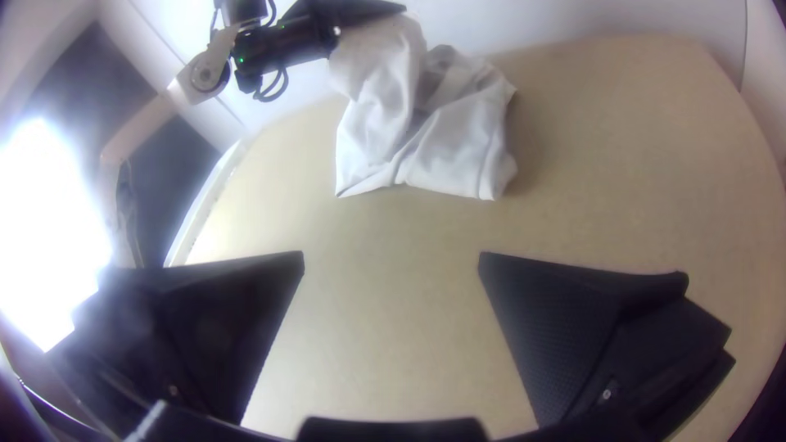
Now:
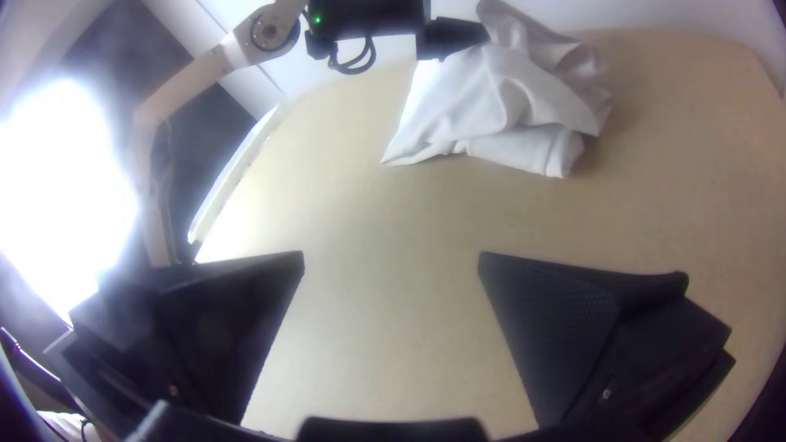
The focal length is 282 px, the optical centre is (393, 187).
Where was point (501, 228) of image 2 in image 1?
[441, 250]
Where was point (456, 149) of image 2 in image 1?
[397, 180]
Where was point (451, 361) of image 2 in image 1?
[405, 371]
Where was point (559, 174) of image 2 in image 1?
[491, 197]
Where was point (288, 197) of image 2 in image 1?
[253, 232]
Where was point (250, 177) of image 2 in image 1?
[217, 212]
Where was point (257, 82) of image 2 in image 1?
[218, 113]
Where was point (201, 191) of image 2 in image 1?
[172, 227]
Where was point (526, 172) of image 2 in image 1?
[461, 197]
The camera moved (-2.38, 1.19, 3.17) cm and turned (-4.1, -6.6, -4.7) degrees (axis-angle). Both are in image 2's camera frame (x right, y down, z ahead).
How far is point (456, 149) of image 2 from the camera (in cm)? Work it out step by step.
In image 1: (397, 180)
Lens distortion: small
Corrected for the turn = (397, 180) rotated by (4.1, 6.6, 4.7) degrees = (431, 161)
Shift in x = 431 - 456 = -25 px
Pixels from centre = 431 - 393 = 38 px
Depth = (focal length * move right - pixels from centre * move ahead) / shift = (282 * (-2.38) - 38 * 3.17) / (-25) = (-671.16 - 120.46) / (-25) = -791.62 / (-25) = 31.7 cm
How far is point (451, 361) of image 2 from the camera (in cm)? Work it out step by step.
In image 1: (405, 371)
Lens distortion: too large to triangulate
Depth: about 19.6 cm
